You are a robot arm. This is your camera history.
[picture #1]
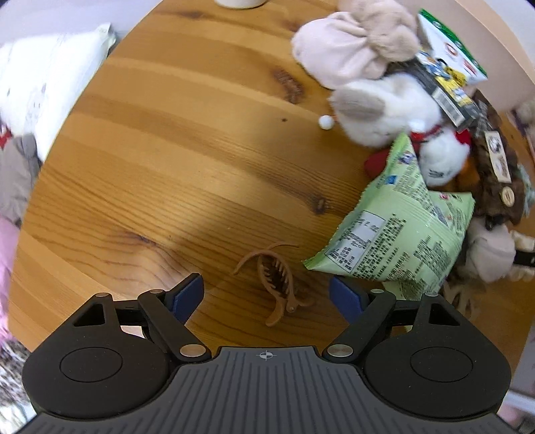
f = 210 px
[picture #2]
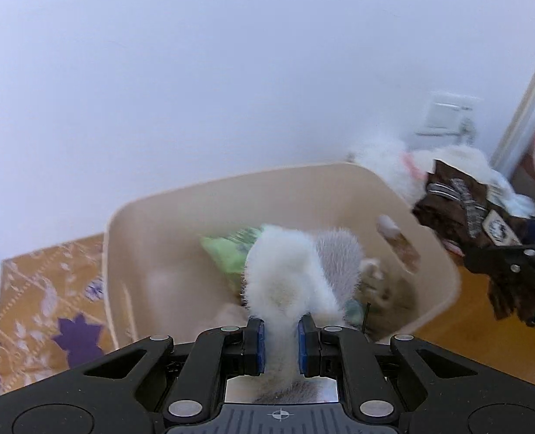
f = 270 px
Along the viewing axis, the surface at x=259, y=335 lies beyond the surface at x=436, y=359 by 0.033 meters.
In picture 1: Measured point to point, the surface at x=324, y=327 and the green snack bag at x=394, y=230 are 0.101 meters apart.
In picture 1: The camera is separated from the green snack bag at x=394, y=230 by 0.109 meters.
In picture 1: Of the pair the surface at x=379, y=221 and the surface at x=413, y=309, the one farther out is the surface at x=379, y=221.
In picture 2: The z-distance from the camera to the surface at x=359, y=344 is 0.080 meters.
